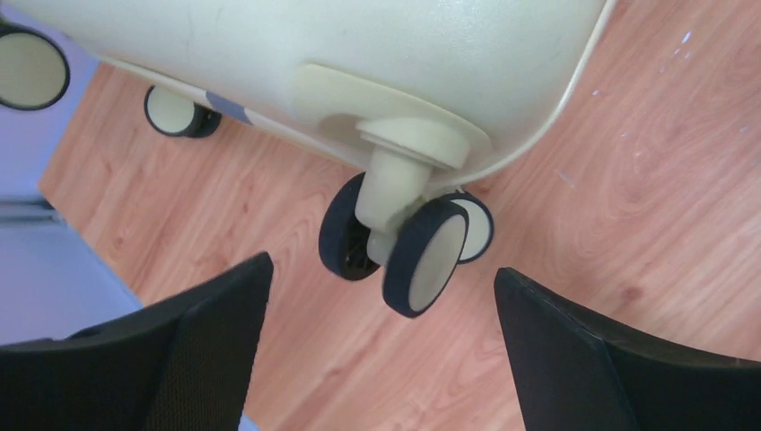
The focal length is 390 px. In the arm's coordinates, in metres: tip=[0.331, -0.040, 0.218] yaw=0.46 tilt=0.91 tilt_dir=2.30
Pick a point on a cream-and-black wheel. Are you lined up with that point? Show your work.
Cream-and-black wheel: at (35, 74)
Spot straight below the gripper: (462, 240)
Error right in the picture ≈ -0.263 m
Error up in the picture ≈ 0.111 m
Picture right, in the arm's axes = (cos(yaw), sin(yaw)) = (cos(0.46), sin(0.46)) = (0.896, 0.444)
Picture up, in the arm's axes = (-sin(yaw), cos(yaw)) = (-0.444, 0.896)
Move = error right × picture right + error up × picture up = -0.263 × (0.896, 0.444) + 0.111 × (-0.444, 0.896) = (-0.285, -0.017) m
New position = tip + move = (0.331, -0.040) + (-0.285, -0.017) = (0.046, -0.057) m
Length of the move = √((-0.285)² + (-0.017)²) = 0.286 m
Lined up (within 0.02 m)? 0.286 ≥ 0.02, so no
